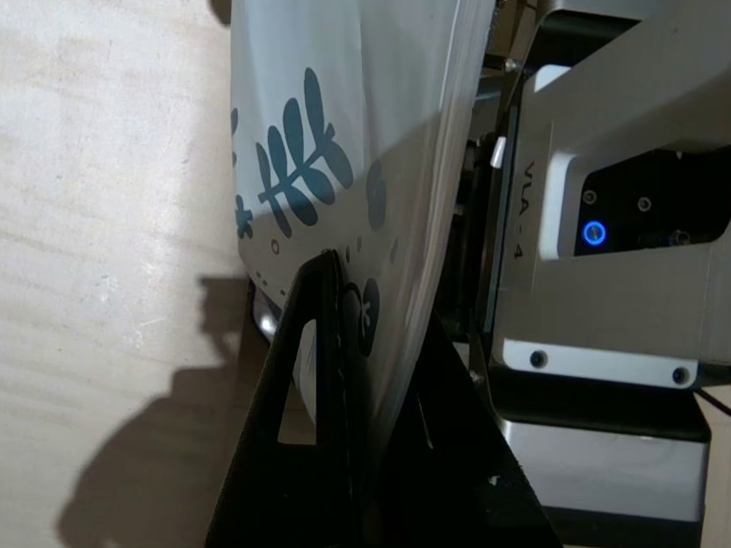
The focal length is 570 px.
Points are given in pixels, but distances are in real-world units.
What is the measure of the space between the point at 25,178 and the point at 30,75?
44 mm

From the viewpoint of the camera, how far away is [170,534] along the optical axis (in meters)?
0.241

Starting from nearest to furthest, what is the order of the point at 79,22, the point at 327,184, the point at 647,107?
the point at 327,184 → the point at 79,22 → the point at 647,107

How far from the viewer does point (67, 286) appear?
0.755ft

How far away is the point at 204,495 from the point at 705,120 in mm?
265

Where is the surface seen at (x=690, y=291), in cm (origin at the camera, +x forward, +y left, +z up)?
(21.5, -11.4, -0.6)

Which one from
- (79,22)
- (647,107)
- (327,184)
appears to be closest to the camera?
(327,184)

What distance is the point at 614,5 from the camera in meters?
0.378

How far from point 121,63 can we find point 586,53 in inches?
11.49

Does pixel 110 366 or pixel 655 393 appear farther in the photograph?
pixel 655 393

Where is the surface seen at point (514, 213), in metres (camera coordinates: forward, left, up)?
(0.383, -0.094, 0.038)

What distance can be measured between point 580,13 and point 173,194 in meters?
0.286

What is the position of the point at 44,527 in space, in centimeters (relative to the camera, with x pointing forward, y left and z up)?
(22.7, 13.8, -10.9)

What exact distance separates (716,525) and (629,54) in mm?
1201

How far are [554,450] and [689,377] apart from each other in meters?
0.104

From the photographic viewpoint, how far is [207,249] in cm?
24.5

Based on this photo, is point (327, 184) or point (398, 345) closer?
point (398, 345)

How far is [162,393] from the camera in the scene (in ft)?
0.787

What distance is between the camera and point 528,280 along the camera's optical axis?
352 millimetres

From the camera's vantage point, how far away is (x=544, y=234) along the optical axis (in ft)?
1.125

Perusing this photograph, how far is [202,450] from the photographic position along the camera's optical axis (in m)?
0.245

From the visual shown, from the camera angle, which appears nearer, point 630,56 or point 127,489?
point 127,489

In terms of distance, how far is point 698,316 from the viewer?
20.9 centimetres
